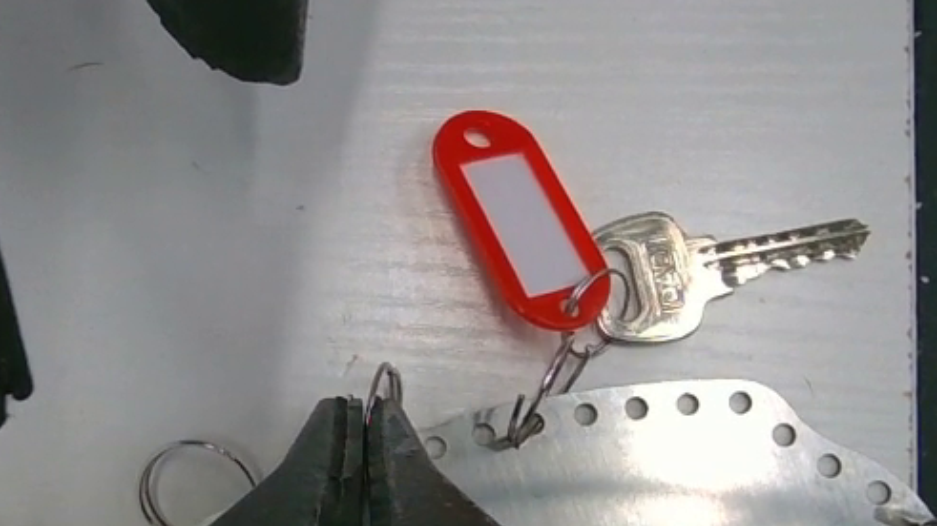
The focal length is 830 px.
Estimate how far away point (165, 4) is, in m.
0.12
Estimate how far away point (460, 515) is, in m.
0.09
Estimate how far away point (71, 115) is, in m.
0.18
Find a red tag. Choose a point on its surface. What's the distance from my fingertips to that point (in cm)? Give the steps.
Where the fingertips would meet: pixel (365, 419), depth ~ 14.9 cm
Red tag: pixel (541, 256), depth ~ 15.5 cm
Forward = object depth - fingertip depth = 15.5 - 14.9 = 0.6 cm
Right of the fingertips ~ 3.3 cm
Down from the fingertips ~ -3.0 cm
Straight-line distance = sqrt(forward**2 + right**2 + down**2) = sqrt(0.6**2 + 3.3**2 + (-3.0)**2) = 4.5 cm
